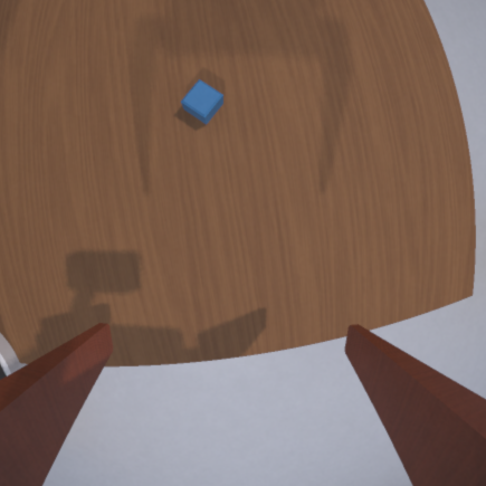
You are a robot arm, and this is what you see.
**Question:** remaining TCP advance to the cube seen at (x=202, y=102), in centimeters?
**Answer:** 6.2 centimeters from the fingertips.

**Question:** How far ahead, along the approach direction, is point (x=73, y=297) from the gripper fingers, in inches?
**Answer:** Close to 3.0 inches.

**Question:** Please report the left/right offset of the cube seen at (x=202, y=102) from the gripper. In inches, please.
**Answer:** 0.6 inches to the left, roughly.

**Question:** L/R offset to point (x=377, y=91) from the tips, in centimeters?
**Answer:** Just about 11.4 centimeters to the right.

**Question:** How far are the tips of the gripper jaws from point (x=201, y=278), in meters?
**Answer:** That's about 0.081 meters.

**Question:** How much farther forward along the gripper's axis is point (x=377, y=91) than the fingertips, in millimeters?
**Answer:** Close to 84 millimeters.

